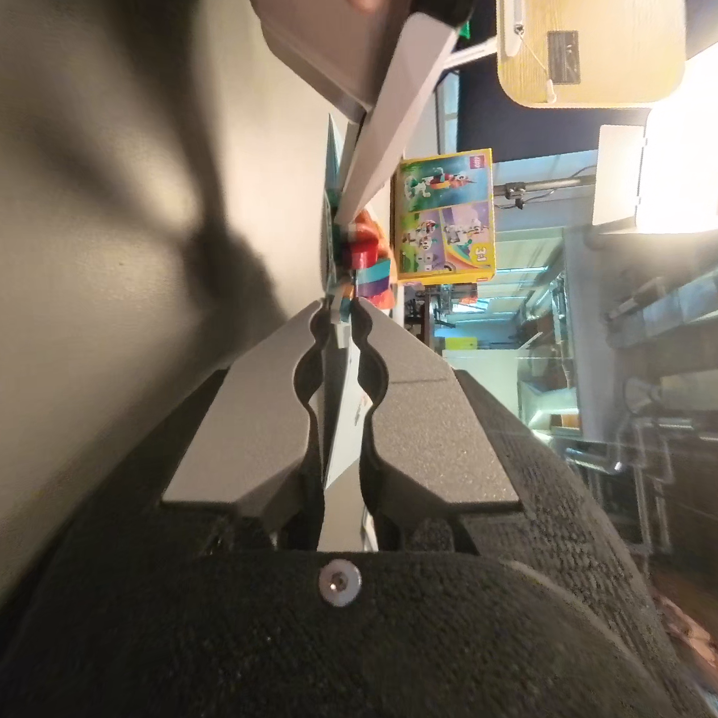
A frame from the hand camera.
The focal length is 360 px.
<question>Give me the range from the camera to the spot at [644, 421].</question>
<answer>3.99 meters from the camera.</answer>
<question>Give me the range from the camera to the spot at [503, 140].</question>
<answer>1.95 meters from the camera.</answer>
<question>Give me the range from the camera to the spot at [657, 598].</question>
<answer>4.07 meters from the camera.</answer>
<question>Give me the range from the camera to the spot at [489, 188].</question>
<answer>0.51 meters from the camera.</answer>
